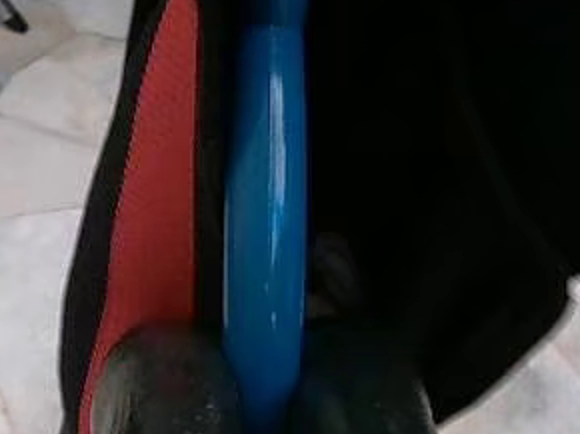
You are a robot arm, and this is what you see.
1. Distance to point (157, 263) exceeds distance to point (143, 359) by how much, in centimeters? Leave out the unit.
2.0
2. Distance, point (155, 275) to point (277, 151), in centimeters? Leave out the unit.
2.3
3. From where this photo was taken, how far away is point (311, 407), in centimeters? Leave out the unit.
7.5
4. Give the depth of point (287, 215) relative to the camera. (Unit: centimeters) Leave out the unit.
8.5
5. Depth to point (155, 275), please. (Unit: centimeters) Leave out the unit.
9.7
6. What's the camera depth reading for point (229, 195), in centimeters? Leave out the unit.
8.4
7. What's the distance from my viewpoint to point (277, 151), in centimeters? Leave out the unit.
8.5
